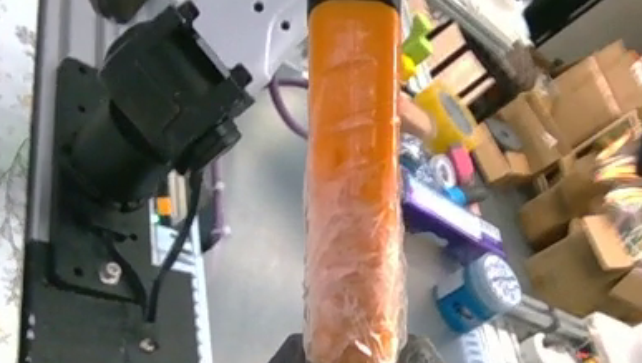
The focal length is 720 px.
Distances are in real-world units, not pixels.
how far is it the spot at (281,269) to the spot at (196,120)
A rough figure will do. 22 centimeters or so.
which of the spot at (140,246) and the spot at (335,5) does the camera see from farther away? The spot at (140,246).
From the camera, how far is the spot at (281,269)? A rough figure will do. The depth is 62 centimeters.
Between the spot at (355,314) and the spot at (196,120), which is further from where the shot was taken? The spot at (196,120).
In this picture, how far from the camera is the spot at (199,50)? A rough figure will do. It's 43 centimeters away.
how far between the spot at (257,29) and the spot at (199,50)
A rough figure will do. The distance is about 4 centimeters.
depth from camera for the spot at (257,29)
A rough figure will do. The camera is 43 centimeters from the spot at (257,29).
